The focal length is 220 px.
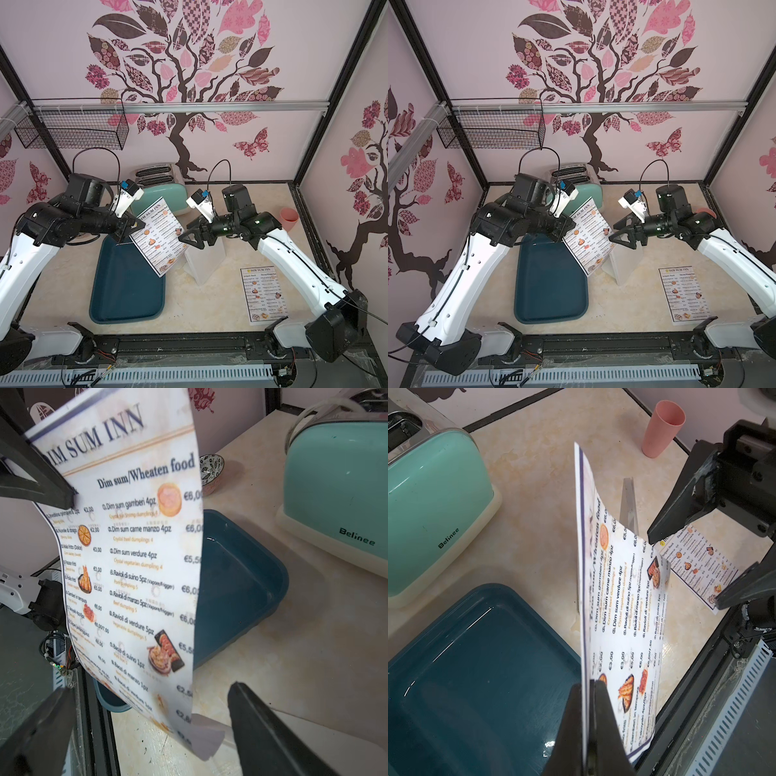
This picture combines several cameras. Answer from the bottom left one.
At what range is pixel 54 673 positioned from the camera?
1.525 ft

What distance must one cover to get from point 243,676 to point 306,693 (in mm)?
80

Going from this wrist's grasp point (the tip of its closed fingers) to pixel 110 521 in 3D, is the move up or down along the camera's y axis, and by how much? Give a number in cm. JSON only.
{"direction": "up", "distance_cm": 8.1}

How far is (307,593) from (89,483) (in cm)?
37.9

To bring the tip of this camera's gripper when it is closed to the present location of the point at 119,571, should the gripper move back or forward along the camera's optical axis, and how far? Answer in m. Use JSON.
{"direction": "forward", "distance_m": 0.033}

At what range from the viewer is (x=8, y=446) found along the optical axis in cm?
9.8

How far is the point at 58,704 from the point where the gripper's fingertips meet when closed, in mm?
38

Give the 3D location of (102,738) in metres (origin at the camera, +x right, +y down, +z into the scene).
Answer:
(-0.165, 0.262, 0.374)

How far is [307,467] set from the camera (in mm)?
339

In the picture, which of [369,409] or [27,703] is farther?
[27,703]

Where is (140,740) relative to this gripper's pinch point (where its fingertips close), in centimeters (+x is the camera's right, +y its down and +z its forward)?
(-7.2, 19.7, 26.2)

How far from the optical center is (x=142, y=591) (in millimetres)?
118

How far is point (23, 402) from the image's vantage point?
10.7cm

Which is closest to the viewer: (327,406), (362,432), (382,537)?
(362,432)

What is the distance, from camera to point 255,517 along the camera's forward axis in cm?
50.9

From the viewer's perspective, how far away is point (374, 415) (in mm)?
274

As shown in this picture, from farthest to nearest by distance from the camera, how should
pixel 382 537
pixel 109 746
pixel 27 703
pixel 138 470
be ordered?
pixel 27 703, pixel 109 746, pixel 382 537, pixel 138 470

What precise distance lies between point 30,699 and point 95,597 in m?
0.499

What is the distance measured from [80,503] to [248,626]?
27.1cm

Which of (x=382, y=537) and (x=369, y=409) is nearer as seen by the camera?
(x=369, y=409)

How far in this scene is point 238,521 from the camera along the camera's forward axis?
519 mm

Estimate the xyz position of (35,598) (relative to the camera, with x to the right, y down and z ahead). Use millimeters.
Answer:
(-318, 31, 384)

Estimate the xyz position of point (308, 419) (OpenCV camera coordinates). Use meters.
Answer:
(0.150, -0.205, 0.322)

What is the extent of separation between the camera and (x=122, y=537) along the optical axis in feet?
0.392

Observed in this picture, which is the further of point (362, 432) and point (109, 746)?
point (109, 746)

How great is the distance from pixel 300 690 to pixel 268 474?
1.441 feet

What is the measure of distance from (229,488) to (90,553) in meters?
0.510
